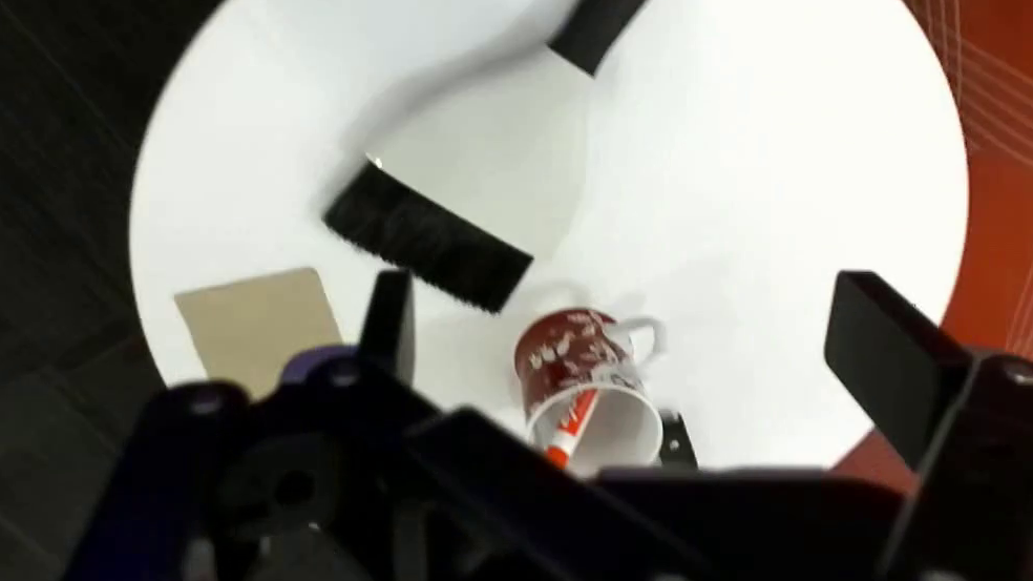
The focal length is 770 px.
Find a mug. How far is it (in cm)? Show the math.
Pixel: (577, 354)
Endpoints: (522, 390), (645, 393)
Apparent size = sqrt((645 - 522)^2 + (393 - 390)^2) = 123 px
Real size: about 8.2 cm
Distance = focal length * real size / apparent size = 770 * 8.2 / 123 = 51.3 cm
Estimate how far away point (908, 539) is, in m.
0.075
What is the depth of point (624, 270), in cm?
56.2
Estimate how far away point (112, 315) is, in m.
1.445
